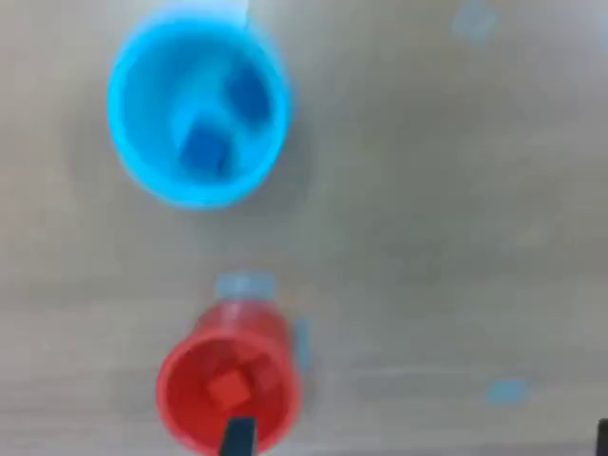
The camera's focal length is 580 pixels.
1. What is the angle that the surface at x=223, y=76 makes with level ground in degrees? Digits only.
16
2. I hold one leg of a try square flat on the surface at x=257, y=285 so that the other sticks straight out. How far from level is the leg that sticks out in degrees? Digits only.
89
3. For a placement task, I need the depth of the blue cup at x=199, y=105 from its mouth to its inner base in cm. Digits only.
6.9
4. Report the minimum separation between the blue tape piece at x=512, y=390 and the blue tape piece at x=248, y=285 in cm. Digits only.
18.5
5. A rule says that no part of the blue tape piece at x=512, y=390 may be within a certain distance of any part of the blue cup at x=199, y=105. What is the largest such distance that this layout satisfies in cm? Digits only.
25.3
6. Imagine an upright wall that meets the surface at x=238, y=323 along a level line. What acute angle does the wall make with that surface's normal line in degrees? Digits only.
79
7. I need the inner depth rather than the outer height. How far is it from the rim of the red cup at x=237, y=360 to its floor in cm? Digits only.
6.6
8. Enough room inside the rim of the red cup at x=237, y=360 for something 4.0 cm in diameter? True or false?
True
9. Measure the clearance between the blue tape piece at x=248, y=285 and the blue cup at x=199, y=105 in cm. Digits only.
7.8
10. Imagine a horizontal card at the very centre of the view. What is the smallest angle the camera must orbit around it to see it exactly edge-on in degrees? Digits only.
72
